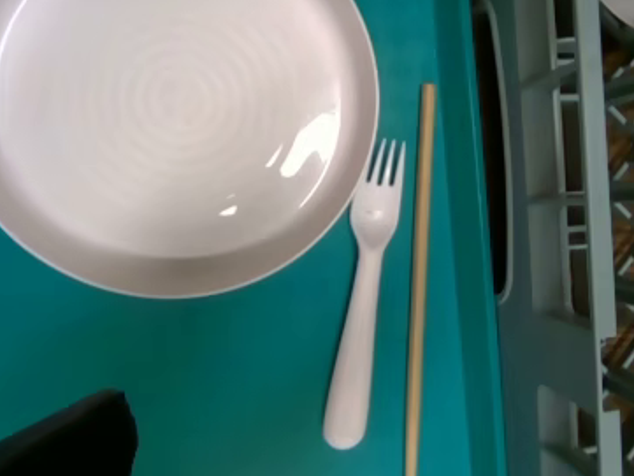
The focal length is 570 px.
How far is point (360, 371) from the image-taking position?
0.294m

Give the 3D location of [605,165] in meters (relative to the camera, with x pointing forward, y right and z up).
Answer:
(0.203, 0.109, 0.027)

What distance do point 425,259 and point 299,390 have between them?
0.094 meters

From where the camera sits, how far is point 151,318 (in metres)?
0.293

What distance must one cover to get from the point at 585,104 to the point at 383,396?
0.594 feet

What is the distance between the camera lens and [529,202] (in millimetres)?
251

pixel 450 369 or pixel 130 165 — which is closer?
pixel 130 165

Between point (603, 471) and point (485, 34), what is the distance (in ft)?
0.687

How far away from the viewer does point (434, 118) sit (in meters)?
0.294

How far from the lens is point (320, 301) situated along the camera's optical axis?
0.298 metres

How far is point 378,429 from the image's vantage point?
0.999 ft

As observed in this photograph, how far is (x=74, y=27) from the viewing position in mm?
277

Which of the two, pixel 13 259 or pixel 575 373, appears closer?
pixel 575 373

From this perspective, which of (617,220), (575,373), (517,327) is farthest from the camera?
(617,220)

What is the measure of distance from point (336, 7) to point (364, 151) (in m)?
0.072

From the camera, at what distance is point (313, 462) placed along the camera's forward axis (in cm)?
30.3

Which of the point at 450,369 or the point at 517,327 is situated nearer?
the point at 517,327

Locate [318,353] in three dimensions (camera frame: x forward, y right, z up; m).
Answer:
(0.299, 0.002, -0.060)

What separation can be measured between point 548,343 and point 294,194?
0.462 feet

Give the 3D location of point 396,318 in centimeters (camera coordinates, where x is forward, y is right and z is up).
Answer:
(30.1, 4.3, -4.3)

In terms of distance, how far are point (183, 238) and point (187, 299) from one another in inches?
1.21

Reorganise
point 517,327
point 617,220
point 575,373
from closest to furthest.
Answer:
point 575,373, point 517,327, point 617,220

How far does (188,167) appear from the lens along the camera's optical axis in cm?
28.6
